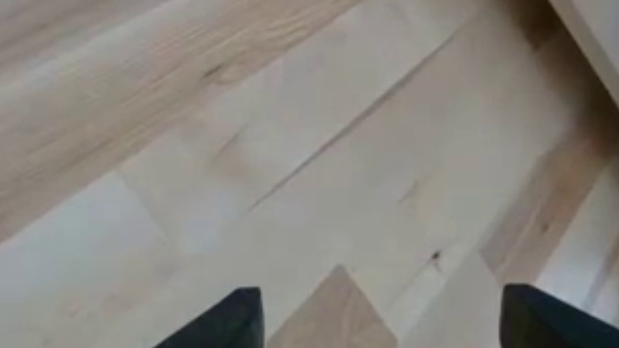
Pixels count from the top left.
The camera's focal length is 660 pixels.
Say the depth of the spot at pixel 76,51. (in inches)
9.7 in.

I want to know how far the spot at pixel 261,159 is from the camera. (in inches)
11.0 in.

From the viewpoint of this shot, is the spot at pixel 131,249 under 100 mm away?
No.

